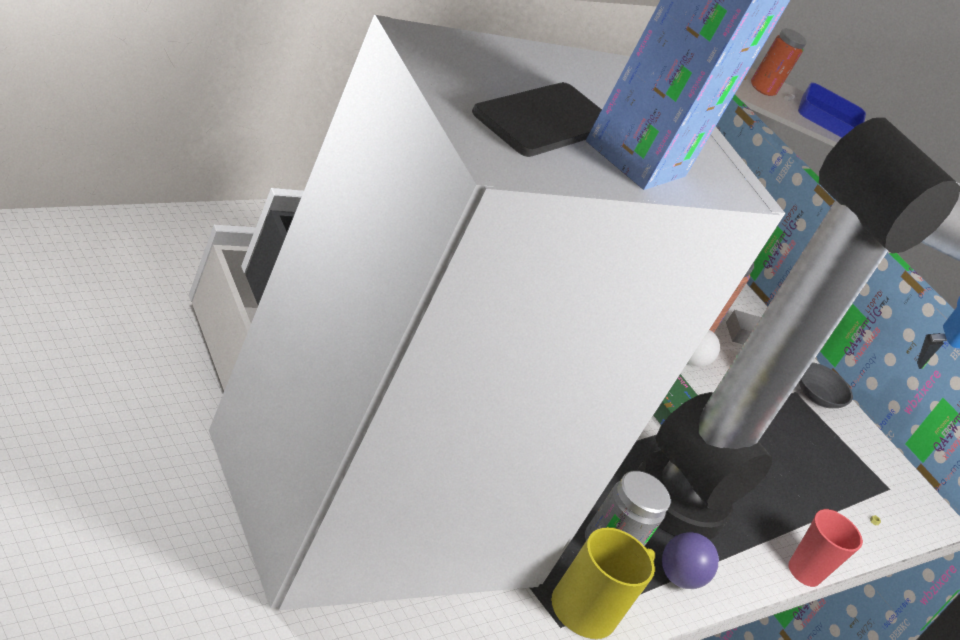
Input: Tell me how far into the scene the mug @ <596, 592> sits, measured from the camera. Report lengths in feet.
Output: 5.0 feet.
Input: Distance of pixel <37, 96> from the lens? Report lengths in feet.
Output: 5.3 feet.
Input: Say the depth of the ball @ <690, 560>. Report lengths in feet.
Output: 5.4 feet.
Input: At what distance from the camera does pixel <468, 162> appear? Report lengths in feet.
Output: 3.7 feet.
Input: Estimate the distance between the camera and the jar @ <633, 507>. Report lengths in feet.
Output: 5.3 feet.
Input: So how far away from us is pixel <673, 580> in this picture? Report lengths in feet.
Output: 5.5 feet.
